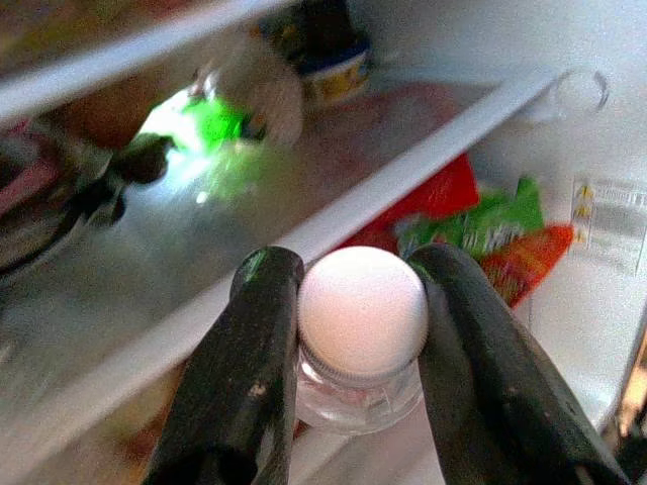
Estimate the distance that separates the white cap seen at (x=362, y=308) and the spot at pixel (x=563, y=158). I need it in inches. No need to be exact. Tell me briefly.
About 12 inches apart.

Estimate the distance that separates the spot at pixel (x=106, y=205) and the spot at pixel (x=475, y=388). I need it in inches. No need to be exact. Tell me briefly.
About 13 inches apart.

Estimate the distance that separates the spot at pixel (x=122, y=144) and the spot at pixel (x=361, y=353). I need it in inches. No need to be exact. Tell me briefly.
About 13 inches apart.

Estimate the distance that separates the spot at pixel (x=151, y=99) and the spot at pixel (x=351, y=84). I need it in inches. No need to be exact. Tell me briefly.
About 8 inches apart.

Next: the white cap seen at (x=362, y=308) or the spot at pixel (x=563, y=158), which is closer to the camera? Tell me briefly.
the white cap seen at (x=362, y=308)

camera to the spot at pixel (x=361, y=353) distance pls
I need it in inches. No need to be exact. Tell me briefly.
3 inches from the camera.

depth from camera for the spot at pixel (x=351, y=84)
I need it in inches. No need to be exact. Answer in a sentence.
It's 17 inches away.

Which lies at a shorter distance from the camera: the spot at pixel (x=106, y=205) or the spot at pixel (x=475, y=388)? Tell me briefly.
the spot at pixel (x=475, y=388)

